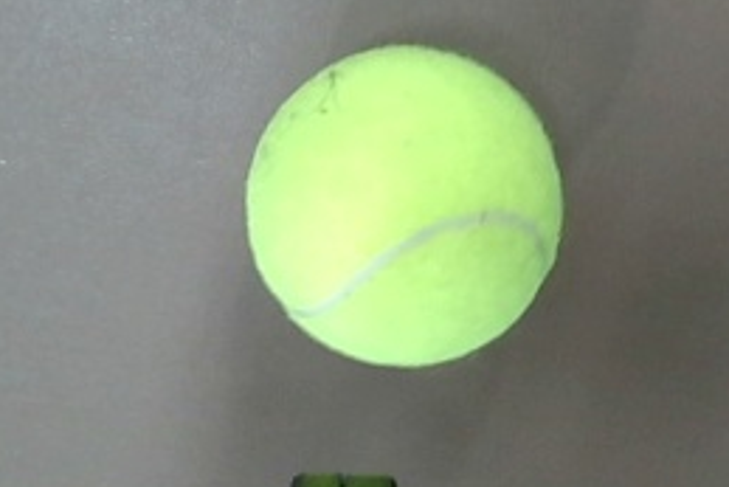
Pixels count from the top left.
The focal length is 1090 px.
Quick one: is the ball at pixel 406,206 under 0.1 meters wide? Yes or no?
Yes.
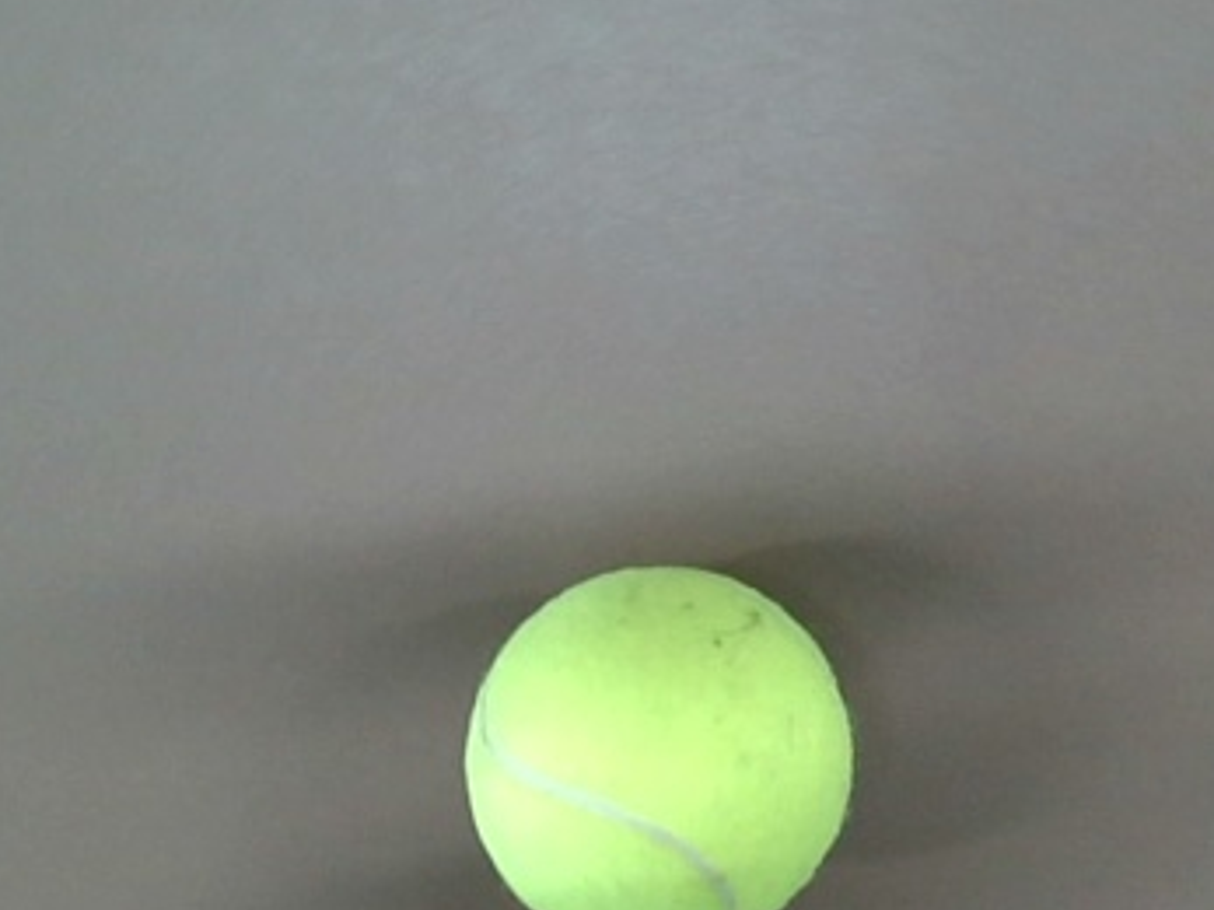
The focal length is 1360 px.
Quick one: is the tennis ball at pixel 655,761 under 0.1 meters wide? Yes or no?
Yes.
